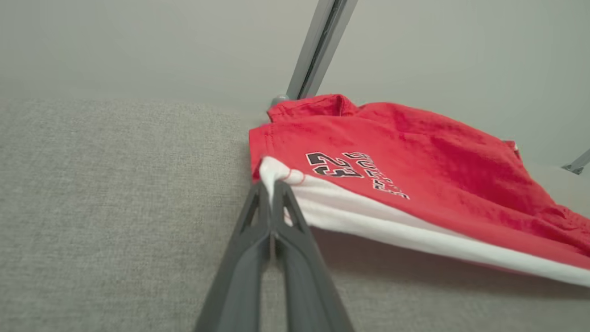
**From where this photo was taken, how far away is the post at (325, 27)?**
The depth is 54.8 cm.

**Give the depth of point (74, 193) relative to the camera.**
Depth: 14.6 cm.

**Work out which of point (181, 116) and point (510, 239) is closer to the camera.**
Point (510, 239), by the look of it.

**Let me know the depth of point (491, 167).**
Depth: 25.9 cm.

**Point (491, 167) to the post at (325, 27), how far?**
Around 41.3 cm, point to point.

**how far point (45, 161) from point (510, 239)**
My estimate is 29.7 cm.

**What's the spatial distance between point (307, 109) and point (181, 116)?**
About 12.0 cm, straight-line.

